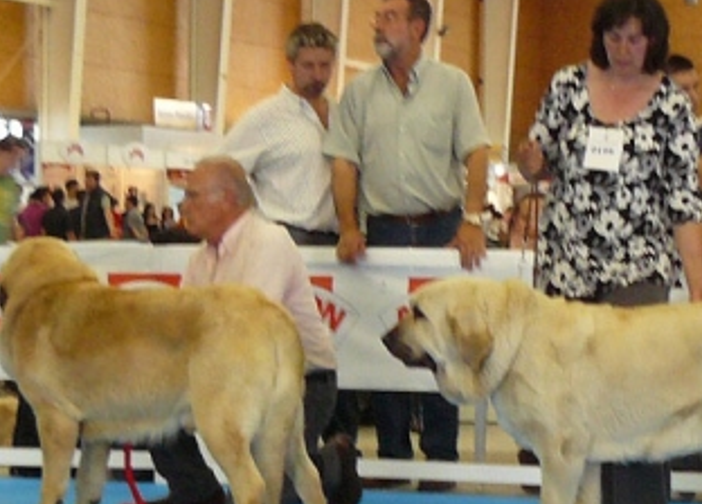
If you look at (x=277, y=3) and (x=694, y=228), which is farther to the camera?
(x=277, y=3)

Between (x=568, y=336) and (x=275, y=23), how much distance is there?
22347 mm

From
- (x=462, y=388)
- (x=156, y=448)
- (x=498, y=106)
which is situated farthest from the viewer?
(x=498, y=106)

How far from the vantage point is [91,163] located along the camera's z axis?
2015 centimetres

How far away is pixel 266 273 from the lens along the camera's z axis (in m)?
5.17

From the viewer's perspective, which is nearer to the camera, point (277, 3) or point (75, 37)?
point (75, 37)

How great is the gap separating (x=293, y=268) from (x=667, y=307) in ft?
4.11

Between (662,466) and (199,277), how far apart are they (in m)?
1.56

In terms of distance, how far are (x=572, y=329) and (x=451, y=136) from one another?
5.21 feet

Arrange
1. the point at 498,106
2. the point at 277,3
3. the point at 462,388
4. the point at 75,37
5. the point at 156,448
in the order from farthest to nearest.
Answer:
the point at 498,106
the point at 277,3
the point at 75,37
the point at 156,448
the point at 462,388

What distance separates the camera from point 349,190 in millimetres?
5963

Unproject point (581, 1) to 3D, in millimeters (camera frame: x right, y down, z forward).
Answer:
(4893, -5328, 35553)

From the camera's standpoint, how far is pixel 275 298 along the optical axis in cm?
517

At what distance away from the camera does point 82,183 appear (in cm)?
2066

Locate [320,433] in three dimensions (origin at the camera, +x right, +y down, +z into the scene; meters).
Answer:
(-0.10, 0.60, 5.50)

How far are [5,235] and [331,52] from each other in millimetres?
2646

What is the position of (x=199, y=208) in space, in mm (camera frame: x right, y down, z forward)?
(-471, -136, 5158)

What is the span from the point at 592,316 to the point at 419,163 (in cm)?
156

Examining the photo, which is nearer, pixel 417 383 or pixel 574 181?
pixel 574 181

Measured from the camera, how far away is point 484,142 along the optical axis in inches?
232

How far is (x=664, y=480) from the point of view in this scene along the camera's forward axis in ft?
15.9

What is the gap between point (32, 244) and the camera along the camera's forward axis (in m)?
5.24

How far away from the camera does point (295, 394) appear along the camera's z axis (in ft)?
15.8
